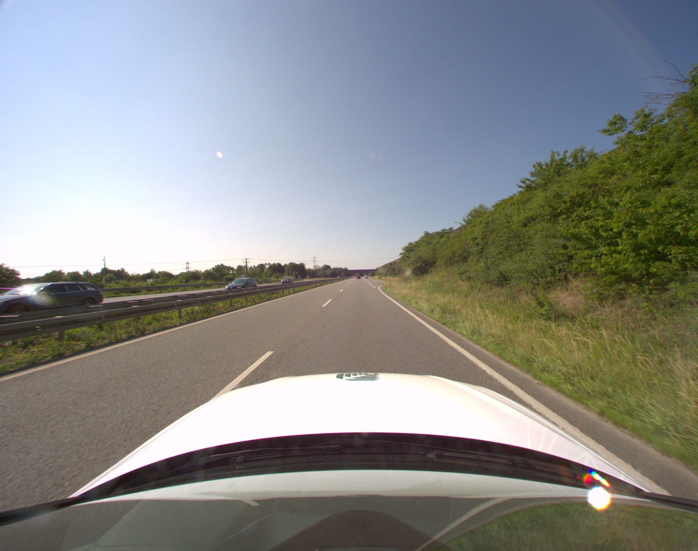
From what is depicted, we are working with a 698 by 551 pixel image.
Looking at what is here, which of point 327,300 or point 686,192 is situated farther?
point 327,300

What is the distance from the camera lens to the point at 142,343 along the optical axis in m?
6.23

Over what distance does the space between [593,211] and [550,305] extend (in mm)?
3285

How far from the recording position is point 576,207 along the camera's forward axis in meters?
8.31

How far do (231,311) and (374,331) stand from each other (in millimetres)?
7771

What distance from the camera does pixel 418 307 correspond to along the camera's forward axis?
1119 centimetres

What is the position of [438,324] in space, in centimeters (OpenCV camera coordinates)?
(258, 151, 797)

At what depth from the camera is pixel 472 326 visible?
6376 mm

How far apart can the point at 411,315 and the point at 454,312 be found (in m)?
1.57

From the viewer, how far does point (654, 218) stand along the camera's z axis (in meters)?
6.43

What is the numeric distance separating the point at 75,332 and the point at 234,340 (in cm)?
434

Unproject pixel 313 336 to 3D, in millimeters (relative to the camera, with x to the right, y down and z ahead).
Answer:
(-1011, 1562, 6587)

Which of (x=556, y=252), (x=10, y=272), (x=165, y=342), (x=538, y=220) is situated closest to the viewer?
(x=165, y=342)

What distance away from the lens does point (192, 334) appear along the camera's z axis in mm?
7032

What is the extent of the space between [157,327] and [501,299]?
12906mm

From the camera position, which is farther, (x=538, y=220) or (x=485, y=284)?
(x=485, y=284)

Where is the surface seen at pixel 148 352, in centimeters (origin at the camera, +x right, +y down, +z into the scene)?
(-423, 160, 538)

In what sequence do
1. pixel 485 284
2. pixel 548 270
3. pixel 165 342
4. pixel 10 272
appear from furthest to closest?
pixel 10 272 → pixel 485 284 → pixel 548 270 → pixel 165 342

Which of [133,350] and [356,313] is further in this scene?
[356,313]

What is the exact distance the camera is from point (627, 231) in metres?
6.53

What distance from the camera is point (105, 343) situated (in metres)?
6.26

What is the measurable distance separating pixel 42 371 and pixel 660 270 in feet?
39.7

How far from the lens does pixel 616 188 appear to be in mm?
7977
